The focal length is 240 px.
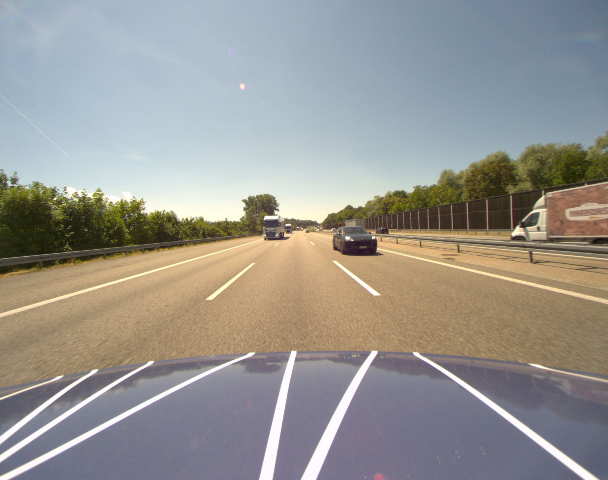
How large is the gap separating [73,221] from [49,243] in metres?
1.95

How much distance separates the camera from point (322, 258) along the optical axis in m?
13.2

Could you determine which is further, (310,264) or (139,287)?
(310,264)

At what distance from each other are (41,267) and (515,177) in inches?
2076

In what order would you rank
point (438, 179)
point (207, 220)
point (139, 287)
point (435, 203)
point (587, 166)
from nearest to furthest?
point (139, 287) < point (587, 166) < point (207, 220) < point (435, 203) < point (438, 179)

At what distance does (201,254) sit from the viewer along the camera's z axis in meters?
16.9

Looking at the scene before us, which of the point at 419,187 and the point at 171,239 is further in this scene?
the point at 419,187

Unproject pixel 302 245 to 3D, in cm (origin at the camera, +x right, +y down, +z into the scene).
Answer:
(-21, 54, 2352)

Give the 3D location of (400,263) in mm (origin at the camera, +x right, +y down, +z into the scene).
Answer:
(4292, 1046, 10912)

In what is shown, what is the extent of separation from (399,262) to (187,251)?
17.2 metres

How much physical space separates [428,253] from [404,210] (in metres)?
63.2

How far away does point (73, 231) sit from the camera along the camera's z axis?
16181mm

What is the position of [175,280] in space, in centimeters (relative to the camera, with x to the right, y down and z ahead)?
(-458, 142, 831)

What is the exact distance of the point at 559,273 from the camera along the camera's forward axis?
7.81 m

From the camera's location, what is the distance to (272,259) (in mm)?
13350

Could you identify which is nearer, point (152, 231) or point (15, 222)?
point (15, 222)

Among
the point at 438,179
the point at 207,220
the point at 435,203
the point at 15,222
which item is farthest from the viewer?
the point at 438,179

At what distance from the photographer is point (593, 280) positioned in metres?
6.89

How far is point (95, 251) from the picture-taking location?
16885 mm

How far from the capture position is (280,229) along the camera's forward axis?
132 ft

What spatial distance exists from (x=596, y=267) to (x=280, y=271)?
10.9m

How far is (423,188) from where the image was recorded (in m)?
58.1

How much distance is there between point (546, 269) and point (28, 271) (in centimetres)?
2362
